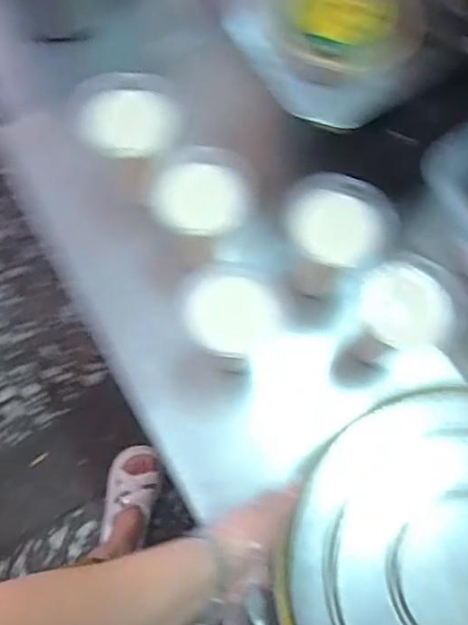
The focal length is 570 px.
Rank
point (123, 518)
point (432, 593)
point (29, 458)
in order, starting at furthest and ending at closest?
point (29, 458), point (123, 518), point (432, 593)

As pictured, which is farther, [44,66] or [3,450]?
[3,450]

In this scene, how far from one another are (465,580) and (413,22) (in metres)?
0.517

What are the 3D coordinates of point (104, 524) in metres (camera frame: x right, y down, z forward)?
(-0.288, 0.472, 1.260)

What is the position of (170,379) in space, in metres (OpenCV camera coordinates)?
(-0.069, 0.074, 0.623)

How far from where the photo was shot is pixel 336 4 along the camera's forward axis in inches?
20.56

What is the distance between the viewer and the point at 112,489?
1251mm

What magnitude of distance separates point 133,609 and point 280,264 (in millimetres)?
378

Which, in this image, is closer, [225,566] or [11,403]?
[225,566]

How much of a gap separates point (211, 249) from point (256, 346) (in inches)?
4.64

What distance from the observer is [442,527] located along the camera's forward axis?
542 millimetres

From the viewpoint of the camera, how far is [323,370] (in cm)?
64.4

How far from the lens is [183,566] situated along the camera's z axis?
41.9 cm

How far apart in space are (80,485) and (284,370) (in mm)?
886

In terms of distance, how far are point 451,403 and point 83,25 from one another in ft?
2.188

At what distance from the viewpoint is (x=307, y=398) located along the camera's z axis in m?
0.643

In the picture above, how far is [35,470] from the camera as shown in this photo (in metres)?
1.359

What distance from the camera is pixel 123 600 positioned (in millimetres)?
379

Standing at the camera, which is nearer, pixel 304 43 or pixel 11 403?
pixel 304 43

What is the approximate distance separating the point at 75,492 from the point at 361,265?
1.040 meters

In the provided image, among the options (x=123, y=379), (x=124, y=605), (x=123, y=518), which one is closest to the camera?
(x=124, y=605)

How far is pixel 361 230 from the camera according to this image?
21.47 inches

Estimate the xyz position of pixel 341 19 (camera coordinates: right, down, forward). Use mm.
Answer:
(96, -260, 524)
